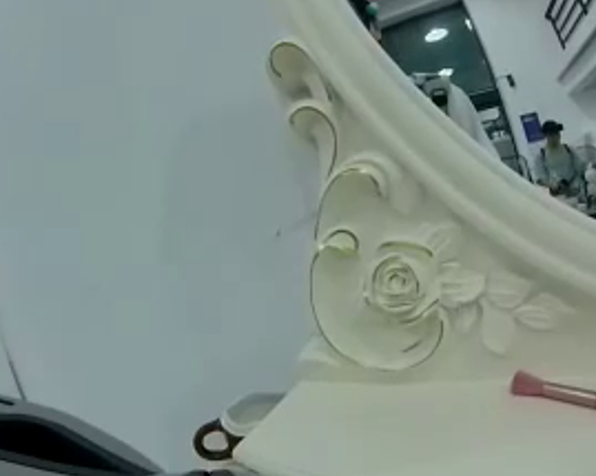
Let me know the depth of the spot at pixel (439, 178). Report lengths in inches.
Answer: 9.7
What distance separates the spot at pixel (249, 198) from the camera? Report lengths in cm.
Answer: 38.3
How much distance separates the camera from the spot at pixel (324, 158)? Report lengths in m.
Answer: 0.295
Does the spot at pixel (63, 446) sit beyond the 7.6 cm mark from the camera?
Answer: yes
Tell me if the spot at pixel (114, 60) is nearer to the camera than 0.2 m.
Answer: no
